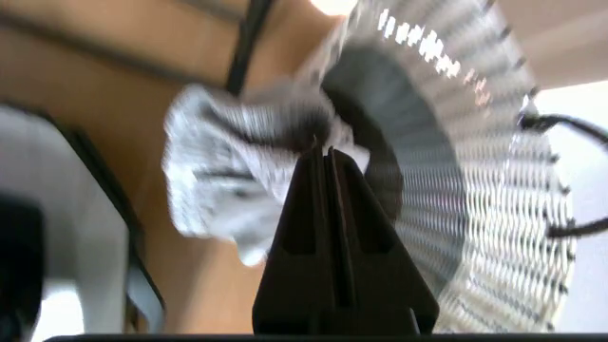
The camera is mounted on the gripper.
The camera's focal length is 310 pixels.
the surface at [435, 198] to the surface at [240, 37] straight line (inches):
18.6
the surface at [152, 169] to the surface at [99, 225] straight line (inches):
7.5
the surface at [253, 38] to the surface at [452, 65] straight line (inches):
14.5
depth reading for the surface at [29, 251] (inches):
15.5
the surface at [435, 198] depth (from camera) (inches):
21.5
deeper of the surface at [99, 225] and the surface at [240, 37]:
surface at [240, 37]
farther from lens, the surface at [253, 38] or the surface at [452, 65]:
surface at [253, 38]
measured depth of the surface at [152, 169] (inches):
23.1
